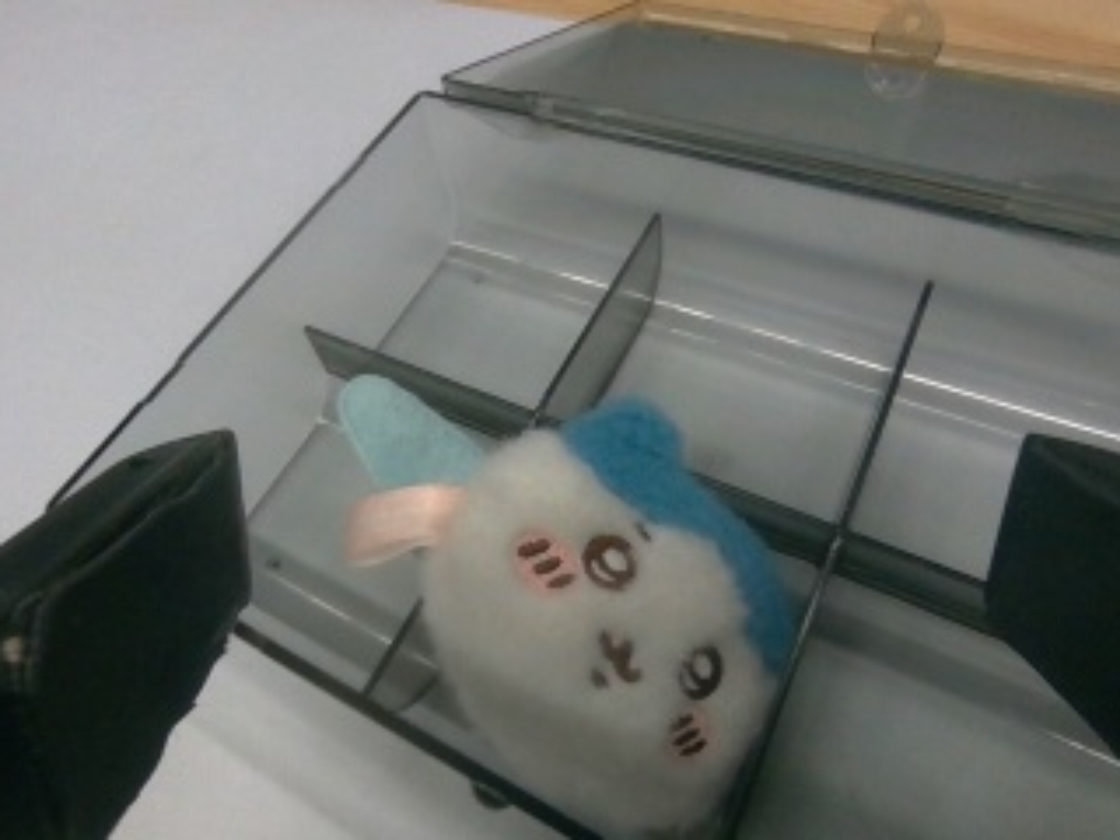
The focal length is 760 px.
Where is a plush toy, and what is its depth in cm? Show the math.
Position in the image: (614, 621)
Opposite edges: (442, 664), (691, 477)
Span in pixels = sqrt((691 - 442)^2 + (664 - 477)^2) = 311 px
Real span: about 4.8 cm
Depth = focal length * real span / span in pixels = 760 * 4.8 / 311 = 11.7 cm
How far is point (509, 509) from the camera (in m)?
0.114
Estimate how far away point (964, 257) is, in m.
0.148
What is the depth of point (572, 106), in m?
0.169
